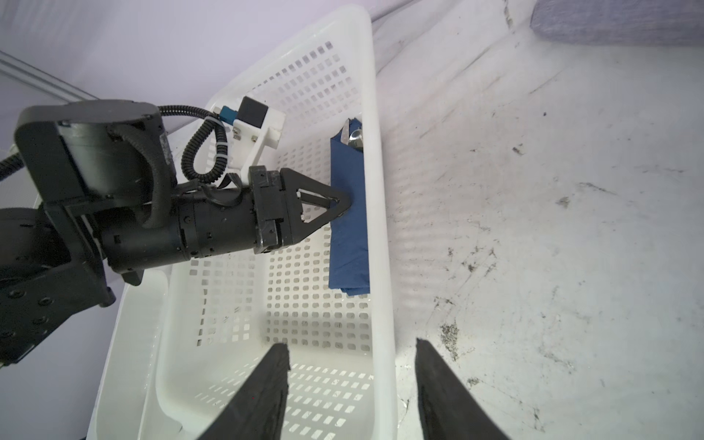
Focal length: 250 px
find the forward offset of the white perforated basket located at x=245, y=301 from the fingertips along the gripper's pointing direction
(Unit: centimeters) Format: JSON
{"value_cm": 19.5}

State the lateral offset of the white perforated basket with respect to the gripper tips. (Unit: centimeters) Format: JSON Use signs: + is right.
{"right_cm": -13.9}

